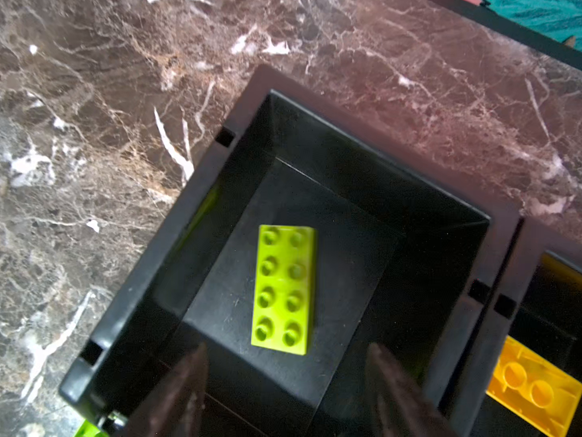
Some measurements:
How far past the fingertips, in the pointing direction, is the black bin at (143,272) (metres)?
0.019 m

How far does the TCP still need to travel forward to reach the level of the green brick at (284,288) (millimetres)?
44 mm

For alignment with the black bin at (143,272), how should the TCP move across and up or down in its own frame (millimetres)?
52 mm left, 20 mm up

